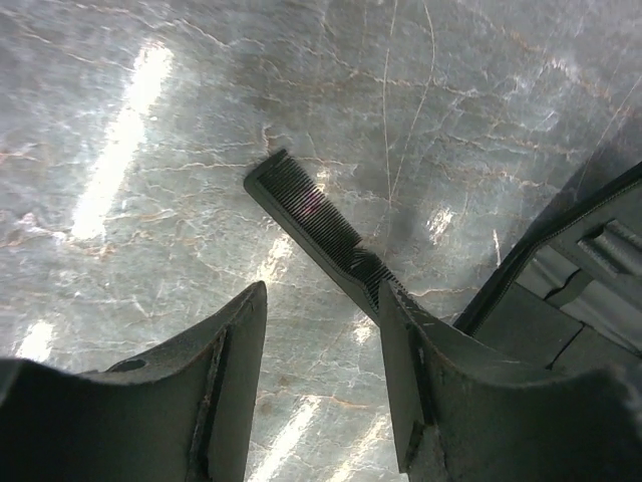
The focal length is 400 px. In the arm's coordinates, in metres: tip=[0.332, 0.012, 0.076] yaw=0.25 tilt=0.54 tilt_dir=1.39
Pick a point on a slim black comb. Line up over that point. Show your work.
Slim black comb: pixel (319, 223)
Going straight down, the gripper lands at: (294, 233)
Gap right in the image ≈ 0.013 m
Gap up in the image ≈ 0.004 m
Image right, in the arm's axes = (cos(yaw), sin(yaw)) = (cos(0.25), sin(0.25)) = (0.969, 0.247)
Image up, in the arm's axes = (-sin(yaw), cos(yaw)) = (-0.247, 0.969)
Move = gap right * image right + gap up * image up = 0.013 * (0.969, 0.247) + 0.004 * (-0.247, 0.969) = (0.012, 0.007) m
Target = tip + move = (0.332, 0.012) + (0.012, 0.007) = (0.344, 0.019) m
Length of the move = sqrt(0.012^2 + 0.007^2) = 0.014 m
Lined up before moving (within 0.02 m)? 0.014 < 0.02, so yes
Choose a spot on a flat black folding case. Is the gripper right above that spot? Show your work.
Flat black folding case: pixel (587, 270)
Going straight down, the gripper lands at: (294, 233)
Gap right in the image ≈ 0.197 m
Gap up in the image ≈ -0.045 m
Image right, in the arm's axes = (cos(yaw), sin(yaw)) = (cos(0.25), sin(0.25)) = (0.969, 0.247)
Image up, in the arm's axes = (-sin(yaw), cos(yaw)) = (-0.247, 0.969)
Move = gap right * image right + gap up * image up = 0.197 * (0.969, 0.247) + (-0.045) * (-0.247, 0.969) = (0.202, 0.005) m
Target = tip + move = (0.332, 0.012) + (0.202, 0.005) = (0.534, 0.017) m
Length of the move = sqrt(0.202^2 + 0.005^2) = 0.202 m
Lined up (within 0.02 m)? 0.202 >= 0.02, so no
